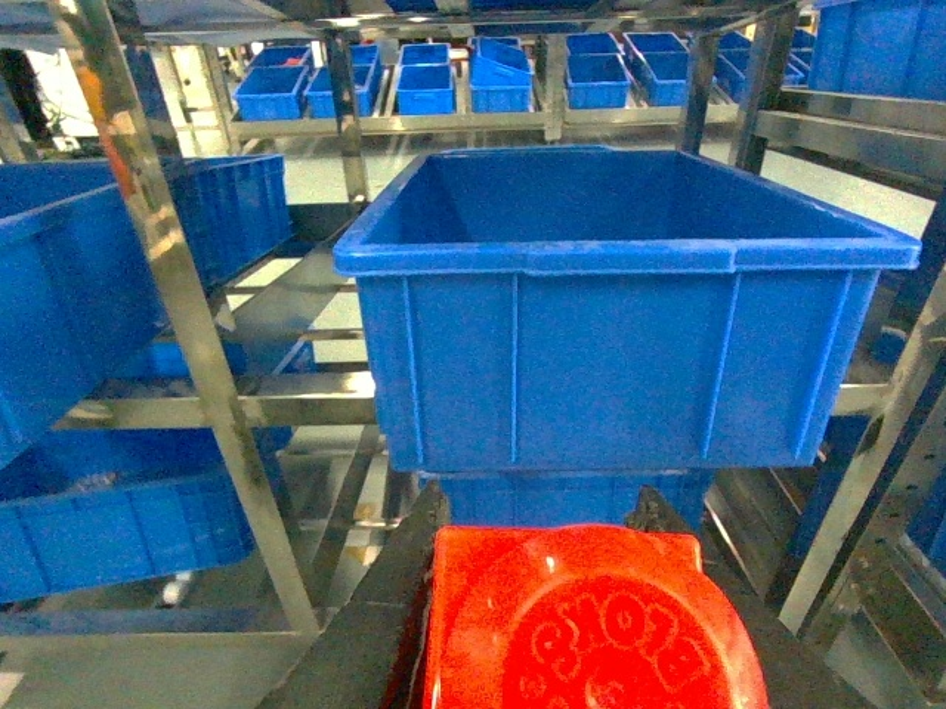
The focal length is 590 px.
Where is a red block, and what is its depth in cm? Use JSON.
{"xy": [590, 621], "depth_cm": 6.0}
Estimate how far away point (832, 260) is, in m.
0.350
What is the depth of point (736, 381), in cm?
39.8
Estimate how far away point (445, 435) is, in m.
0.423
